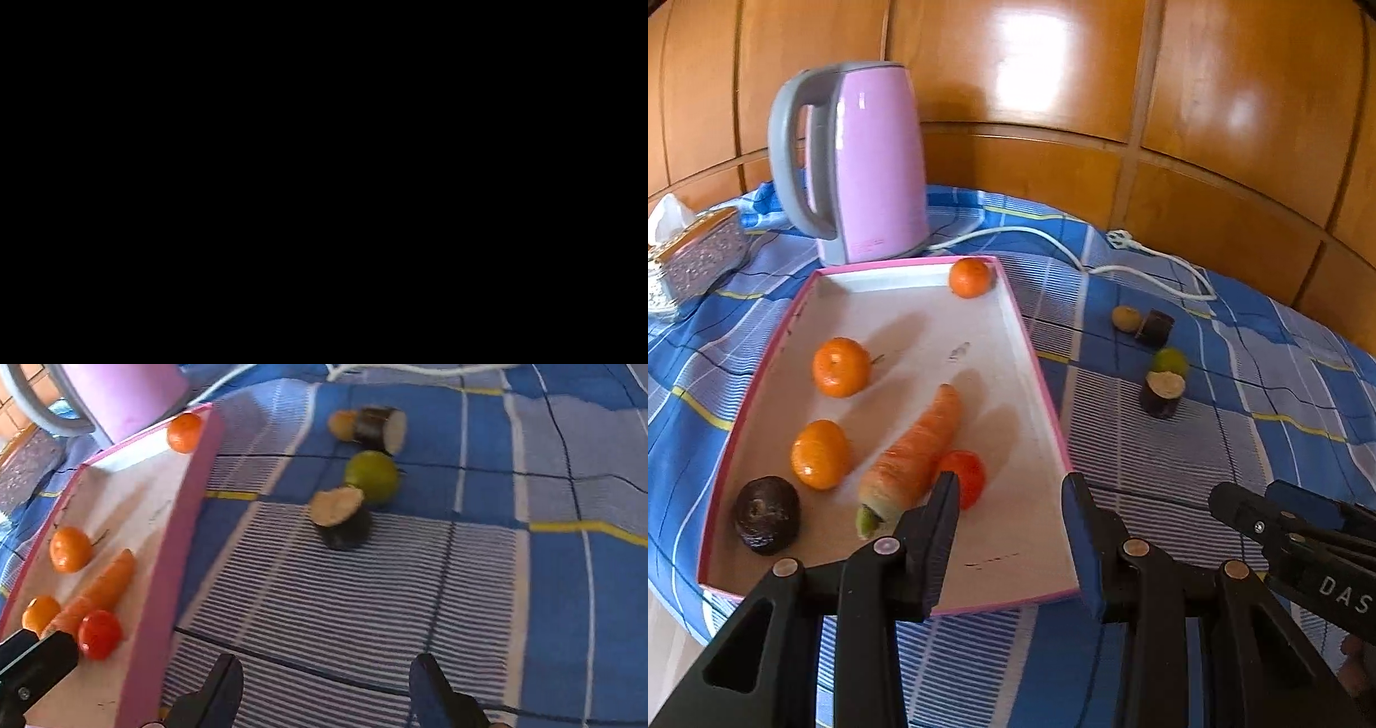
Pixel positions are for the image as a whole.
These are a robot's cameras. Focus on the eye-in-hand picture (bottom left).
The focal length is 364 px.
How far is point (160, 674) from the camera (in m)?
0.171
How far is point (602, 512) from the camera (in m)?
0.172
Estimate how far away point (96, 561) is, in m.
0.259
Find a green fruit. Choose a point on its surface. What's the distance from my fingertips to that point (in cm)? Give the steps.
Where the fingertips would meet: at (327, 663), depth: about 12.9 cm
Green fruit: at (372, 476), depth: about 20.3 cm
Forward = object depth - fingertip depth = 20.3 - 12.9 = 7.4 cm
Right of the fingertips: about 2.6 cm
Down from the fingertips: about -8.7 cm
Distance = sqrt(forward^2 + right^2 + down^2) = sqrt(7.4^2 + 2.6^2 + (-8.7)^2) = 11.7 cm
